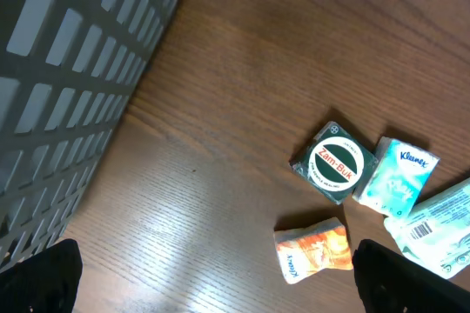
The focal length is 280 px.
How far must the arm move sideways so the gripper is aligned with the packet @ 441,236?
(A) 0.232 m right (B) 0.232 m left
(A)

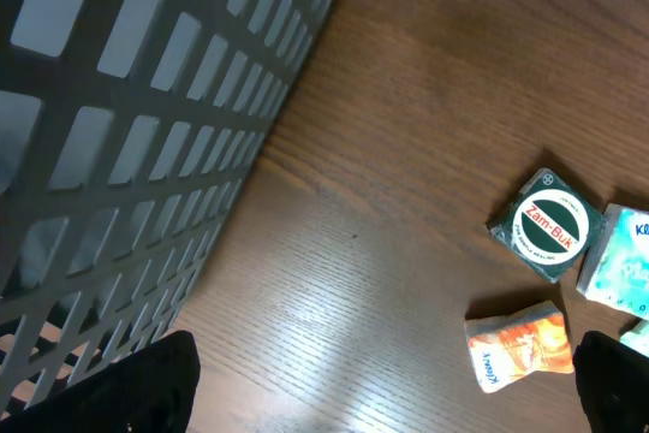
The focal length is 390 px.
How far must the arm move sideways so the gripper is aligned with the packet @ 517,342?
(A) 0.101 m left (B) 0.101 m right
(B)

